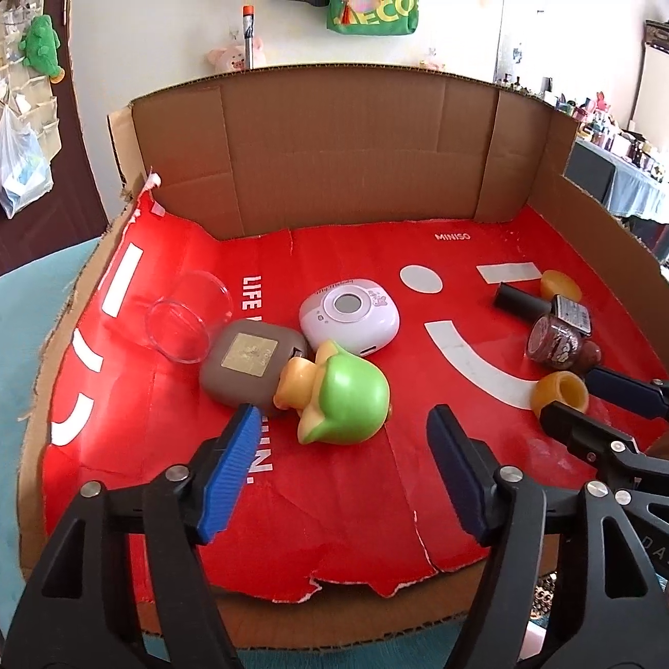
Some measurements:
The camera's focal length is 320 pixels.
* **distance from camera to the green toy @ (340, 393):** 12.0 cm
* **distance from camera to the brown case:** 14.8 cm
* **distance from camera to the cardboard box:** 20.1 cm
